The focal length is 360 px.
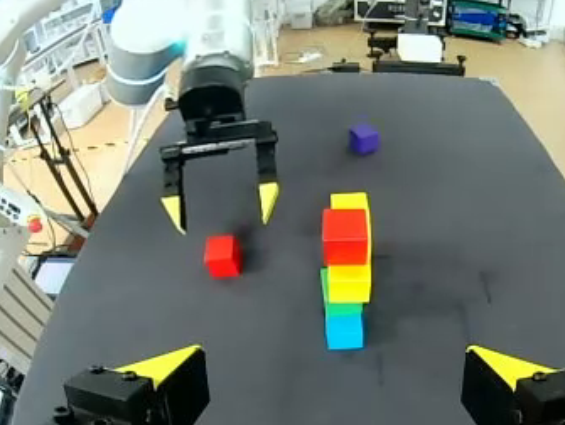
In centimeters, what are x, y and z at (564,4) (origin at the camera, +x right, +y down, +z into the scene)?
(350.5, -288.2, 299.0)

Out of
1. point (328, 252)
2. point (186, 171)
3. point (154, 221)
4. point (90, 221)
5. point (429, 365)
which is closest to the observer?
point (328, 252)

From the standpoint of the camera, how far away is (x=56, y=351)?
322 mm

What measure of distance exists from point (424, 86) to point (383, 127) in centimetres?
19.1

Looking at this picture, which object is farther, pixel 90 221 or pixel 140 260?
pixel 90 221

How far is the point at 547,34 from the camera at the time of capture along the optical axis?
3.125 meters

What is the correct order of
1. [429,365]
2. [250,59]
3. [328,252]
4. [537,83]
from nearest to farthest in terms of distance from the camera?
[328,252]
[429,365]
[250,59]
[537,83]

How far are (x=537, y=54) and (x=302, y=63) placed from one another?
8.359ft

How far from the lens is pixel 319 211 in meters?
0.421

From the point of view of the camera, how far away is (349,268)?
0.807 ft

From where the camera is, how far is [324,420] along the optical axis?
0.809 ft

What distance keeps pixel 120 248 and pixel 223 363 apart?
217 mm

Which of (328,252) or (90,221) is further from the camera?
(90,221)

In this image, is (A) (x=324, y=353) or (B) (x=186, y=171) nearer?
(A) (x=324, y=353)

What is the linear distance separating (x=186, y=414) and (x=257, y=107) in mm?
605

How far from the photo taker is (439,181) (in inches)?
17.03

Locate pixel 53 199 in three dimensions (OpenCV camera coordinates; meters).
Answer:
(-1.478, -0.095, 1.937)

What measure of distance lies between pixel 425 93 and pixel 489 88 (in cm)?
15.8

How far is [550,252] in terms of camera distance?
1.048 ft

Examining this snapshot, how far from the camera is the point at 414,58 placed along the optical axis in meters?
2.256

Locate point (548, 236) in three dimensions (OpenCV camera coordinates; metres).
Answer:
(0.312, 0.027, 0.336)

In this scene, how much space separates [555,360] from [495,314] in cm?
7.8

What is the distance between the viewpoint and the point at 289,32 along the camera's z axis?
3.609 meters
